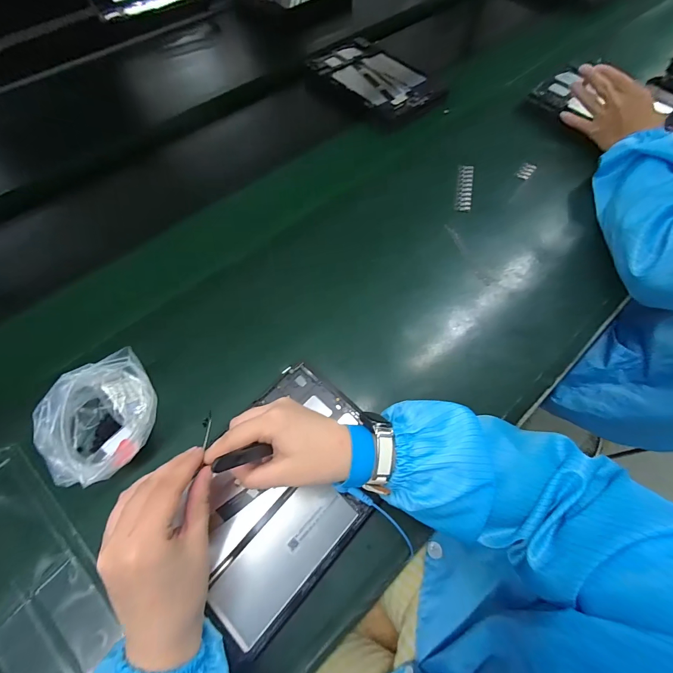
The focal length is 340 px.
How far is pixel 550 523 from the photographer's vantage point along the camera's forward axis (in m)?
0.27

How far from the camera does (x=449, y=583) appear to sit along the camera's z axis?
420 millimetres

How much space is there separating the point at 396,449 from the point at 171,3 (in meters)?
1.07

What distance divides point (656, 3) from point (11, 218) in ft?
4.91

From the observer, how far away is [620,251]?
429 millimetres

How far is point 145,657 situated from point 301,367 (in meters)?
0.24

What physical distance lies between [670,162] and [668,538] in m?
0.48

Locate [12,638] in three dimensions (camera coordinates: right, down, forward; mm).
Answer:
(-267, 249, 279)

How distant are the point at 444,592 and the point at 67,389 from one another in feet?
1.55

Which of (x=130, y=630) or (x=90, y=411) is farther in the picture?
(x=90, y=411)

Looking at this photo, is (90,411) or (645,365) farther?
(645,365)

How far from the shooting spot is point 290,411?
0.872ft

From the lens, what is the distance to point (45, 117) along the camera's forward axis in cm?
71.2

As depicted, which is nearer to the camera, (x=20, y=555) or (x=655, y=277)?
(x=20, y=555)

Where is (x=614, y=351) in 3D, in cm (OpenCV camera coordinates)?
(44.2, 2.4, 53.7)

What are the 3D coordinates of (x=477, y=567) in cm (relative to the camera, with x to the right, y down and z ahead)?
(17.8, 29.1, 42.6)

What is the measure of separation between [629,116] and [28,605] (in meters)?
0.93

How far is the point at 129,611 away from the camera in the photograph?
0.686 feet

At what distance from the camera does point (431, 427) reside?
29.0 centimetres

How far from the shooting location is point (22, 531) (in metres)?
0.33

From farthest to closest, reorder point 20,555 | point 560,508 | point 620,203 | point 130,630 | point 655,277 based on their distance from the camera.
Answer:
point 620,203
point 655,277
point 20,555
point 560,508
point 130,630

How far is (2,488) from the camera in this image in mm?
337

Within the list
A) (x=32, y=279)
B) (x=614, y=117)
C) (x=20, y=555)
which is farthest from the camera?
(x=32, y=279)
